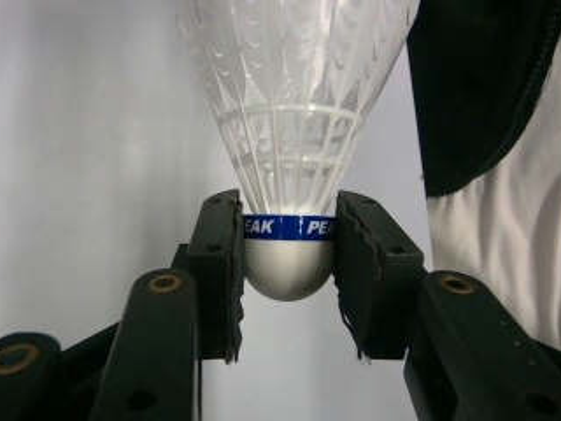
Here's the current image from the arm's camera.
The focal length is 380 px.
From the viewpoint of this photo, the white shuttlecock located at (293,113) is 3.3 inches away.
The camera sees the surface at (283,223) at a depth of 3.6 inches.
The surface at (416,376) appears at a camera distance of 2.9 inches.
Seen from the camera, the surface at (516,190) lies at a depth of 10.0 inches.
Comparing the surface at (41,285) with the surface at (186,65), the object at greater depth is the surface at (186,65).
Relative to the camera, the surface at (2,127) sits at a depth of 7.8 inches.
